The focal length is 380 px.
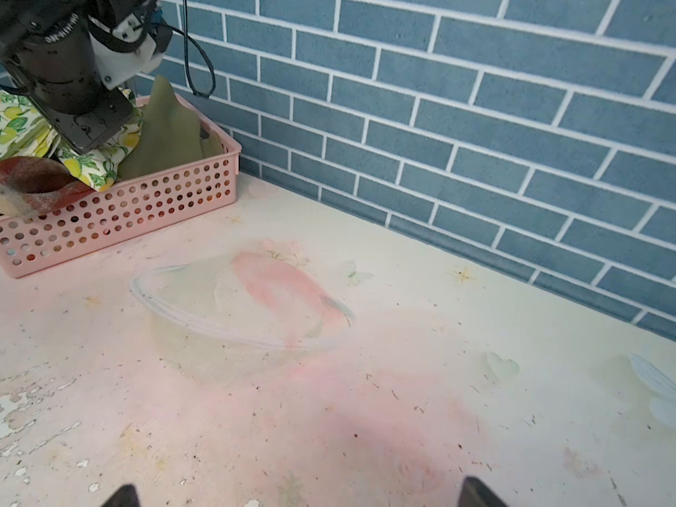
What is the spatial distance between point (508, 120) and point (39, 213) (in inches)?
21.40

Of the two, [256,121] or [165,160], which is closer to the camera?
[165,160]

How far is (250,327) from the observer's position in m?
0.413

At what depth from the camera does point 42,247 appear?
0.413m

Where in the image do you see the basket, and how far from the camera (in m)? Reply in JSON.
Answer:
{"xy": [120, 212], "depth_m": 0.459}

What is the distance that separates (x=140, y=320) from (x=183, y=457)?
162mm

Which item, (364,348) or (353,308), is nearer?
(364,348)

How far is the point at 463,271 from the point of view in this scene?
53.4 centimetres

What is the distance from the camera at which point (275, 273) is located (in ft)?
1.580

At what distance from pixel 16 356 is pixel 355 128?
494mm

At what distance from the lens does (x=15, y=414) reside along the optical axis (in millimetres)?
300

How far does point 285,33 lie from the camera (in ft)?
1.779

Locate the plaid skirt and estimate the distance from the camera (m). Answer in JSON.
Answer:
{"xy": [27, 184], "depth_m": 0.360}

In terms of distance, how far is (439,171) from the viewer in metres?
0.546

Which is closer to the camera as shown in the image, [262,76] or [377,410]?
[377,410]

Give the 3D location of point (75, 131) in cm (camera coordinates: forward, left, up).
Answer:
(31.2, 23.0, 9.9)

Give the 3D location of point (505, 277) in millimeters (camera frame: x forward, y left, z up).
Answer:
(538, -220, -33)

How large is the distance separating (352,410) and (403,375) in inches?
2.76

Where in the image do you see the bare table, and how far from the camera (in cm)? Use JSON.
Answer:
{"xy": [560, 456], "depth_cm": 35.8}

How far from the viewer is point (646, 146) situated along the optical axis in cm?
43.7
